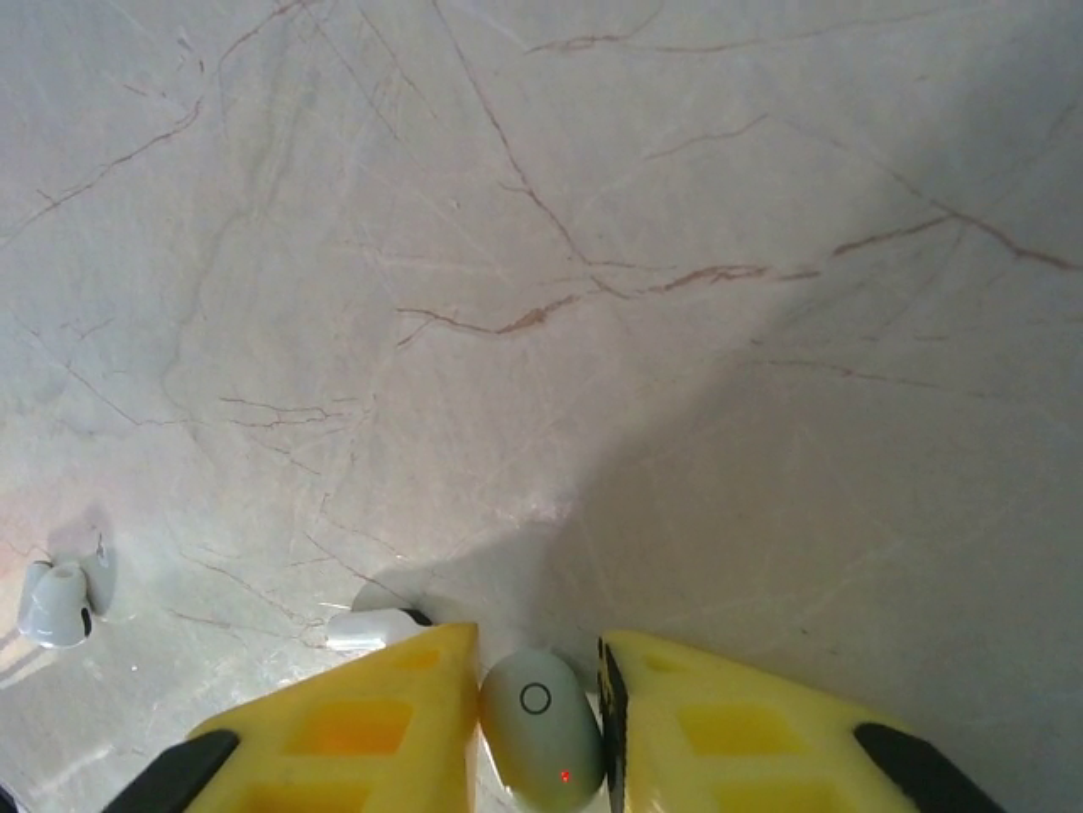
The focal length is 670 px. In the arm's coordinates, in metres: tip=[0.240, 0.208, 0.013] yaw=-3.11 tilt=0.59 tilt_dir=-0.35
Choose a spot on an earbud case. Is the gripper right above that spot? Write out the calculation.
Earbud case: at (542, 734)
Spot straight below the gripper: (544, 659)
Gap right in the image ≈ 0.006 m
Gap up in the image ≈ -0.004 m
Image right, in the arm's axes = (cos(yaw), sin(yaw)) = (cos(-3.11), sin(-3.11)) = (-1.000, -0.032)
Image up, in the arm's axes = (-sin(yaw), cos(yaw)) = (0.032, -1.000)
Move = gap right * image right + gap up * image up = 0.006 * (-1.000, -0.032) + (-0.004) * (0.032, -1.000) = (-0.006, 0.004) m
Goal = tip + move = (0.240, 0.208) + (-0.006, 0.004) = (0.234, 0.212) m
Distance to move = sqrt((-0.006)^2 + 0.004^2) = 0.007 m
Lined up (within 0.02 m)? 0.007 < 0.02, so yes
